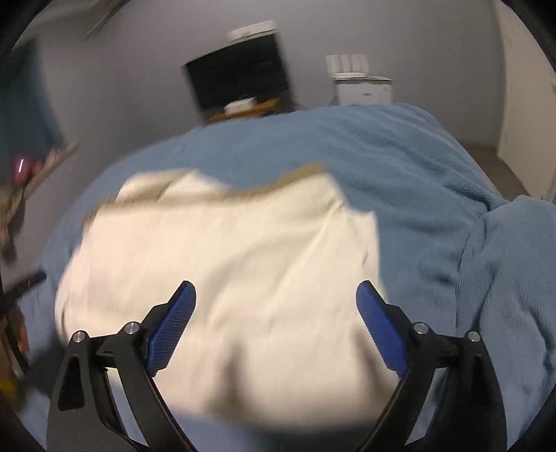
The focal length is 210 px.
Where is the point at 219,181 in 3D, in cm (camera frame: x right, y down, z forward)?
(-13.4, -10.6, 47.1)

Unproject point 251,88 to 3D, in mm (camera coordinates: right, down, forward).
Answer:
(-184, -969, 1267)

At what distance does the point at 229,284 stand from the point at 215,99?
1.551 m

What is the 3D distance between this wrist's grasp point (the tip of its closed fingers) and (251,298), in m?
0.113

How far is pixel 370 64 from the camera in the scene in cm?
100.9

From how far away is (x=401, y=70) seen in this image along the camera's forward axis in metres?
0.969

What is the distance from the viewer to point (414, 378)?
44 mm

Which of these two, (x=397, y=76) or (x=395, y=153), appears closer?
(x=395, y=153)

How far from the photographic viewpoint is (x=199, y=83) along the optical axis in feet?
4.080

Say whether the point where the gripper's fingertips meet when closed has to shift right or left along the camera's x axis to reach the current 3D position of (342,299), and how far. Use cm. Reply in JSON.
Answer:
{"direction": "right", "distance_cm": 6.7}

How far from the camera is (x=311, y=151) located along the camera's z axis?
1.550 ft

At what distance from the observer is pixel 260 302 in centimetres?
22.4

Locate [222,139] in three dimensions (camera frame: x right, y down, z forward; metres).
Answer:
(-0.190, -0.299, 0.676)

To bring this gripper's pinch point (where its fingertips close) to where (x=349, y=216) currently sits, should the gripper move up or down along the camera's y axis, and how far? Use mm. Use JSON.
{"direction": "up", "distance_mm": 52}

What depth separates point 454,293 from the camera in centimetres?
17.3

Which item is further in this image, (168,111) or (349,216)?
(168,111)

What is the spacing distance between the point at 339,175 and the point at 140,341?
15.18 inches

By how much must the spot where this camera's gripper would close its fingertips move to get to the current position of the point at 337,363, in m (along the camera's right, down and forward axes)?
(0.055, 0.091, 0.039)

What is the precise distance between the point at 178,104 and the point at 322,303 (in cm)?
193.1

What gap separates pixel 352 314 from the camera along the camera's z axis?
198mm

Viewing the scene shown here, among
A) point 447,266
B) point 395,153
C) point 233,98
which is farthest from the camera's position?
point 233,98

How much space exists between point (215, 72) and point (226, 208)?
4.656 ft

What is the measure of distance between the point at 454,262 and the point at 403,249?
0.073 meters

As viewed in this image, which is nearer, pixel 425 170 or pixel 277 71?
pixel 425 170

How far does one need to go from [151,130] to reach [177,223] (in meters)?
1.991

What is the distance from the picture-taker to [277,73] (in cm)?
117.0

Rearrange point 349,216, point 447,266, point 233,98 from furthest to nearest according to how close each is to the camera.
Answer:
point 233,98, point 349,216, point 447,266
